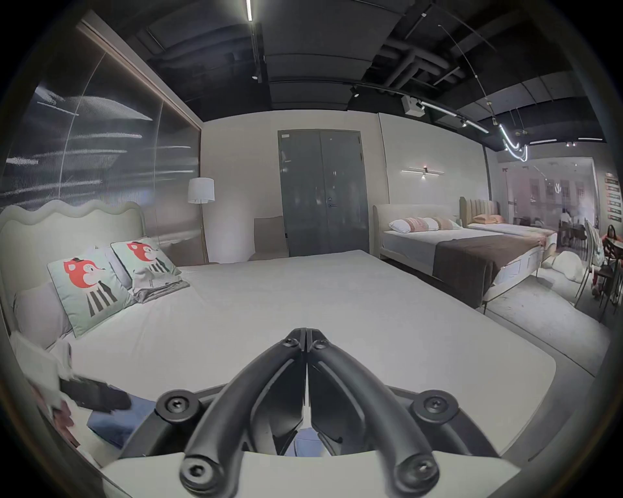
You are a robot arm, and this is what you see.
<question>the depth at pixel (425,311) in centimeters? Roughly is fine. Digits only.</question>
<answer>50</answer>
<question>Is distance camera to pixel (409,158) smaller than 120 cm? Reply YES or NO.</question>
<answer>NO</answer>
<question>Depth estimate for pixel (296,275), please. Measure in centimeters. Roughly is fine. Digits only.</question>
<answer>98</answer>
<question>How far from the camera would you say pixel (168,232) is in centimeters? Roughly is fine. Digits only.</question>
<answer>177</answer>
